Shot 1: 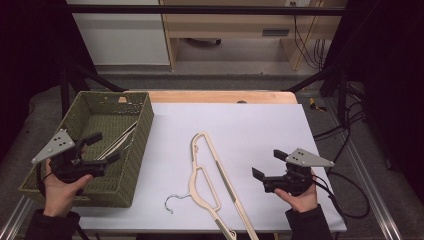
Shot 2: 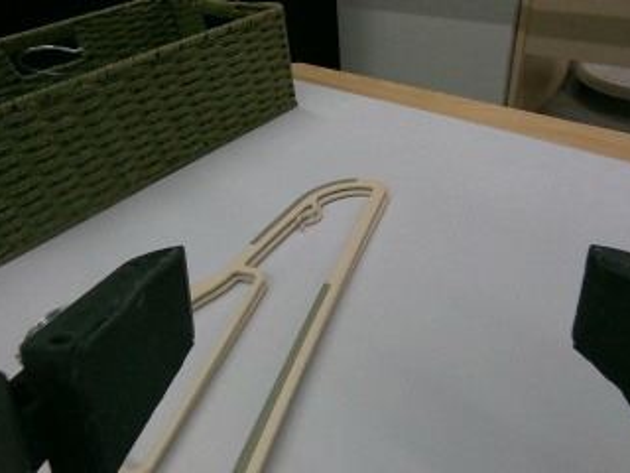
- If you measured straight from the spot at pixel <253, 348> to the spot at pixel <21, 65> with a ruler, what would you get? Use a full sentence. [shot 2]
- Between the spot at pixel <253, 348> and the spot at pixel <21, 65>, the distance is 51.6 centimetres.
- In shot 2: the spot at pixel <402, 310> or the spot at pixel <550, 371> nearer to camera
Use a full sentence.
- In the comparison between the spot at pixel <402, 310> and the spot at pixel <550, 371>, the closer to the camera is the spot at pixel <550, 371>.
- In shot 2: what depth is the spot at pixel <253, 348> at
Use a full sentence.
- Measured from the camera, the spot at pixel <253, 348> is 28.2 centimetres away.
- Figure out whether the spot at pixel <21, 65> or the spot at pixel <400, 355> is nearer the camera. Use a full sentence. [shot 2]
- The spot at pixel <400, 355> and the spot at pixel <21, 65> differ in depth, and the closer of them is the spot at pixel <400, 355>.
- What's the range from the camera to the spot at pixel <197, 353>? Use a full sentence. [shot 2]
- The spot at pixel <197, 353> is at a depth of 28.6 centimetres.
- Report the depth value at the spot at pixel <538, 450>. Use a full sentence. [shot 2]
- Relative to the camera, the spot at pixel <538, 450> sits at a depth of 20.6 centimetres.
